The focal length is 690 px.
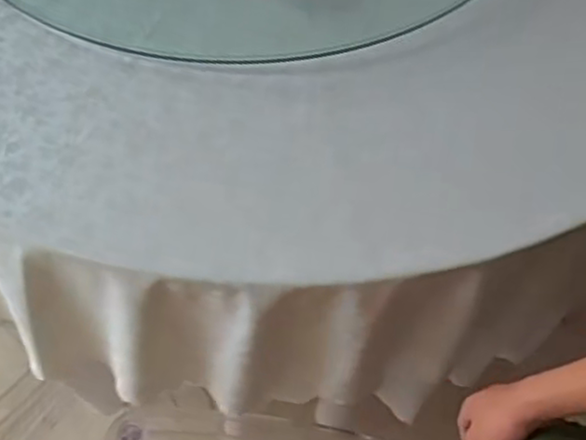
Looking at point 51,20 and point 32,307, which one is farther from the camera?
point 51,20

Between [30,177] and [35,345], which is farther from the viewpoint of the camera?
[35,345]

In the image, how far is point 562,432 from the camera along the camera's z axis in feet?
2.262

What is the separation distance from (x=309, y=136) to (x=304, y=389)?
48.7cm

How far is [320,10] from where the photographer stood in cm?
109.4

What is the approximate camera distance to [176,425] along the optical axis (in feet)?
3.252

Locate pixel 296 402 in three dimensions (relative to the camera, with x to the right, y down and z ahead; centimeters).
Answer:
(0.5, 32.6, 123.5)

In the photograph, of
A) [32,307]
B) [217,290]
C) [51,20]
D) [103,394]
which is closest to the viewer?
[217,290]

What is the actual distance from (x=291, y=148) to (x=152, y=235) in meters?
0.246

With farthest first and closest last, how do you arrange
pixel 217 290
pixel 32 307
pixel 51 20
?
pixel 51 20
pixel 32 307
pixel 217 290

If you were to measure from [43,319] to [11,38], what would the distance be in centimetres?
39.6

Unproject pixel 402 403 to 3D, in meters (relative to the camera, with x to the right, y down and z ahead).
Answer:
(0.181, 0.309, 1.185)

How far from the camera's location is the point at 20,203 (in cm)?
80.1

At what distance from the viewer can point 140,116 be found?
2.936ft

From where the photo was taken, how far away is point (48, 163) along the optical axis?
84.0 centimetres

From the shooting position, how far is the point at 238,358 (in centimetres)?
90.0

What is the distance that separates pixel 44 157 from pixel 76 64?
0.165m

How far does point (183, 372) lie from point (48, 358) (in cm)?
20.8

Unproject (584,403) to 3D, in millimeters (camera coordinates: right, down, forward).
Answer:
(241, 154, 607)

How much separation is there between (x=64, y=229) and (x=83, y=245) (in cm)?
3.5

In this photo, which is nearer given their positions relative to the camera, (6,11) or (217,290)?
(217,290)

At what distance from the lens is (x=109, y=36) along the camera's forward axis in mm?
988

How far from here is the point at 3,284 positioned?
84.7cm
